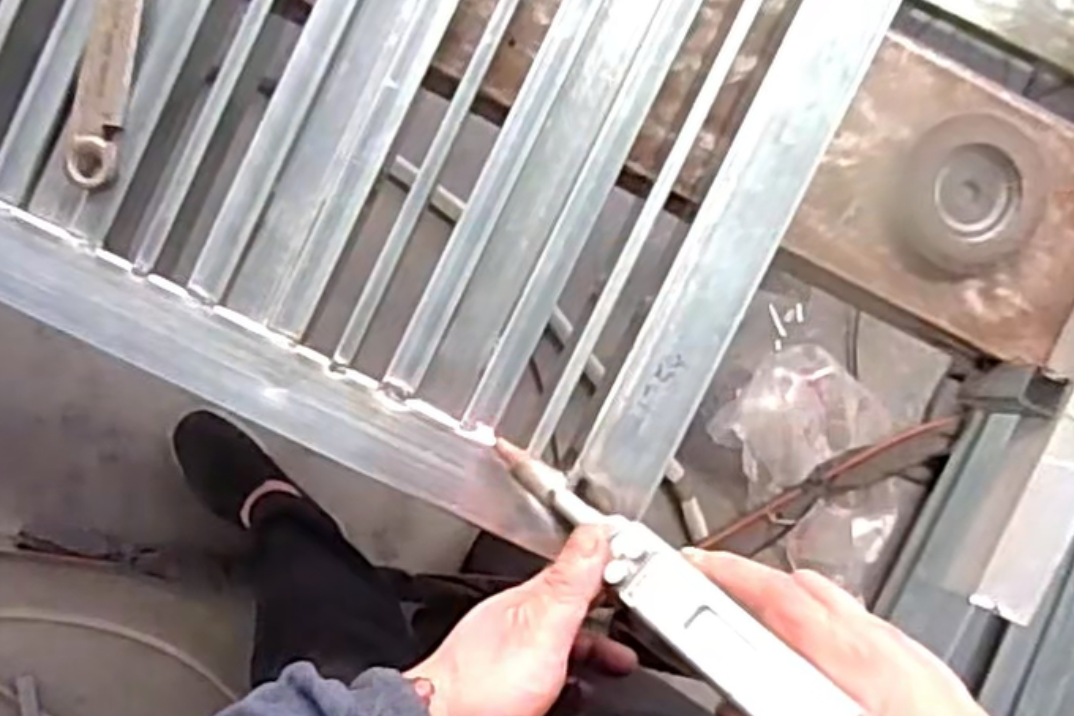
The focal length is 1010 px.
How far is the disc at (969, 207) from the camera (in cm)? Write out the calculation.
Edge pixels: (969, 112), (969, 279)
Actual span ≈ 10.3 cm
Apparent span = 279 - 112 = 167 px
Distance = focal length · actual span / apparent span = 1010 · 10.3 / 167 = 62.3 cm
